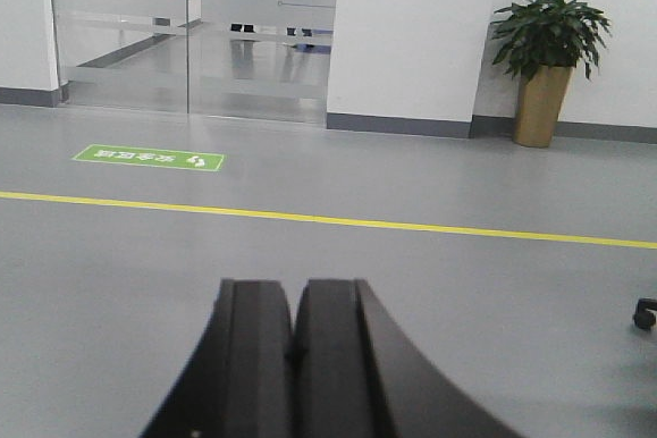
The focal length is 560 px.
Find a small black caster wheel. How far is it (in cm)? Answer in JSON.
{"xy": [643, 317], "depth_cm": 171.5}
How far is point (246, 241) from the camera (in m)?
2.085
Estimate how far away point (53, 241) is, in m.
2.007
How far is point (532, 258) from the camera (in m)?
2.087
